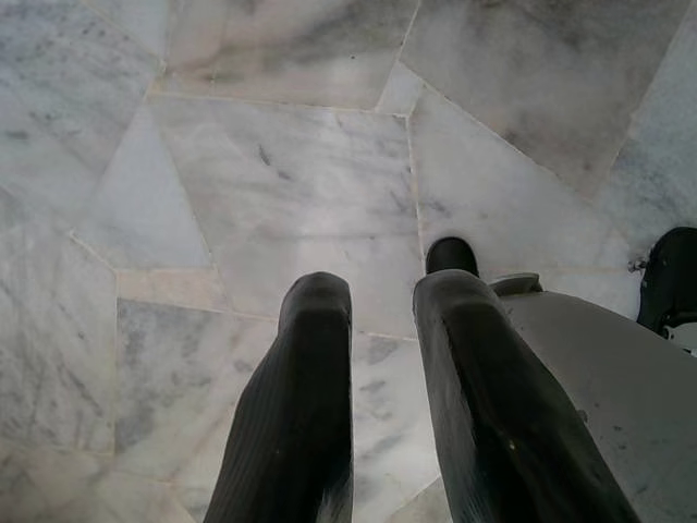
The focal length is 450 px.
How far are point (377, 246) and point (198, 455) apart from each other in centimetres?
46.6

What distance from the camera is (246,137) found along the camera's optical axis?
642mm

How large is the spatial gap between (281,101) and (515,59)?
0.323 metres

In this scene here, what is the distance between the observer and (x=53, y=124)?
0.687m

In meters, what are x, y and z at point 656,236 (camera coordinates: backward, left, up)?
(-0.581, -0.402, 0.032)

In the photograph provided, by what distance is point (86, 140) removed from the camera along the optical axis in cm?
68.2

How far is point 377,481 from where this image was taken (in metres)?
0.688

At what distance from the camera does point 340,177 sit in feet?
2.066

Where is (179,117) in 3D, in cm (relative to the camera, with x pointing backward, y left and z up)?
(-65.4, 26.1, 21.6)

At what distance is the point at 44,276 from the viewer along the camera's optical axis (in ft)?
2.390

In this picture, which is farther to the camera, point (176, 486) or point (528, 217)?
point (176, 486)

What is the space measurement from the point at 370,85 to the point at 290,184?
0.179 metres

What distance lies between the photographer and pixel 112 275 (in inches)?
27.84

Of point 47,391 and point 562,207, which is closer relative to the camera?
point 562,207

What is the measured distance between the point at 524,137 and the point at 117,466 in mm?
853

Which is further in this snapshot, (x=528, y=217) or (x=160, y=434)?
(x=160, y=434)

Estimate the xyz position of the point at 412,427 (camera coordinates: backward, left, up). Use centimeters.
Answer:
(-66.4, -8.9, -25.2)

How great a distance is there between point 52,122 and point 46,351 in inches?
15.07

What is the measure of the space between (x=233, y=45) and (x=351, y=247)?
336mm

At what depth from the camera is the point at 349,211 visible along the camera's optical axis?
2.083 ft

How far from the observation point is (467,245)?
61.7 cm
